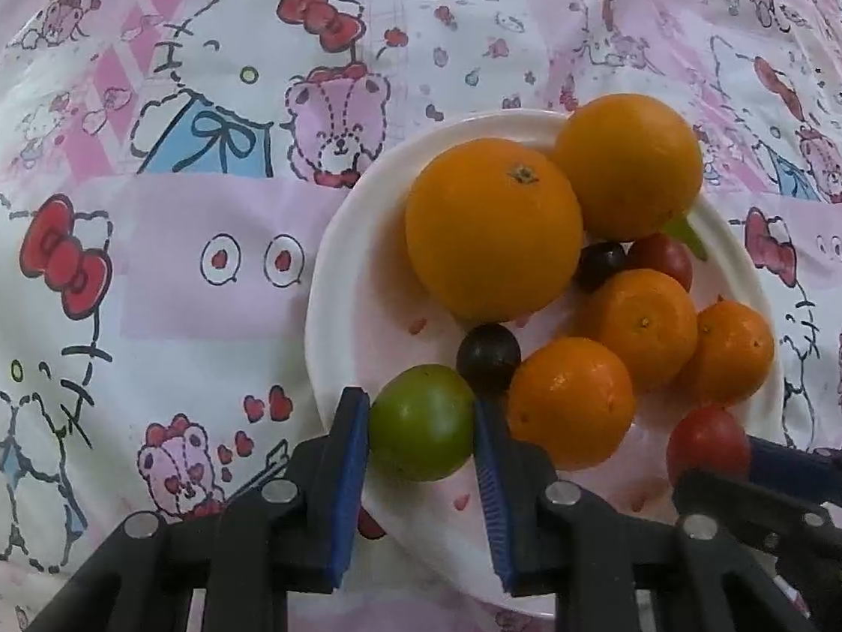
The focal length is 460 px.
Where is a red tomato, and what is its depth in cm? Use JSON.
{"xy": [708, 437], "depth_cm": 12.4}
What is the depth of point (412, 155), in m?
0.167
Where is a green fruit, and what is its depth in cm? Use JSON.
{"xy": [421, 417], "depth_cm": 11.2}
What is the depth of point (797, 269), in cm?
19.3
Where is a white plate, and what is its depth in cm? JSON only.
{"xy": [371, 319], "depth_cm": 15.4}
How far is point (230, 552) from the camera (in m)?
0.060
